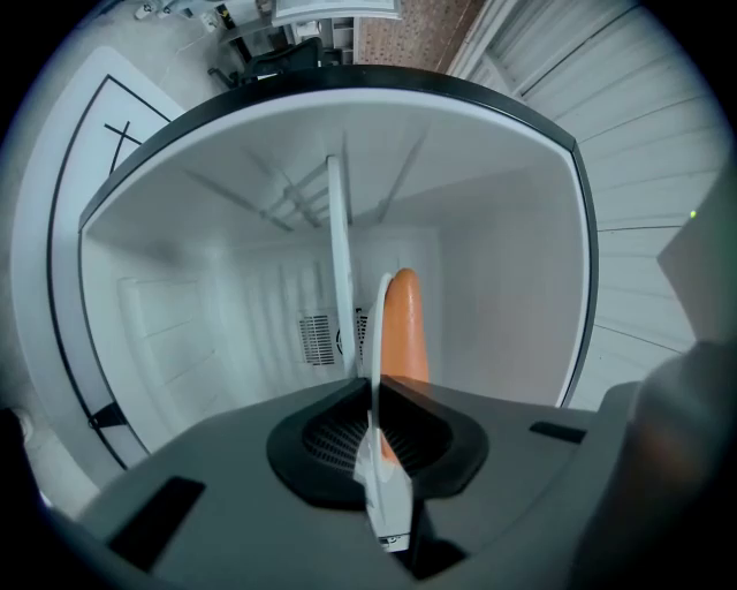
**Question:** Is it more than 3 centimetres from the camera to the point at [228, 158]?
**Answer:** yes

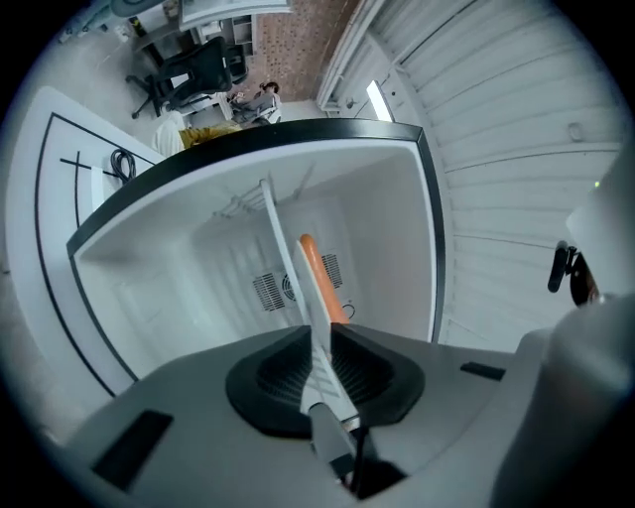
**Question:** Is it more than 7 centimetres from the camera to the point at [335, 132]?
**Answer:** yes

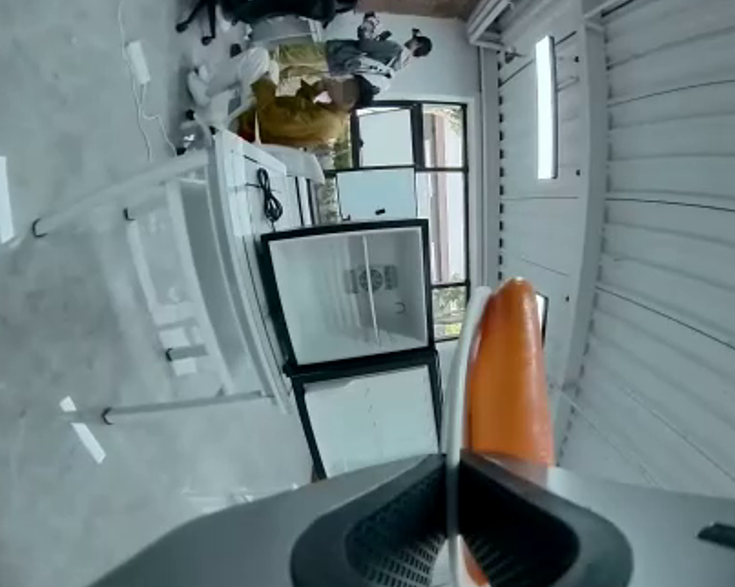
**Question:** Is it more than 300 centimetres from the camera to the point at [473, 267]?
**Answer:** yes

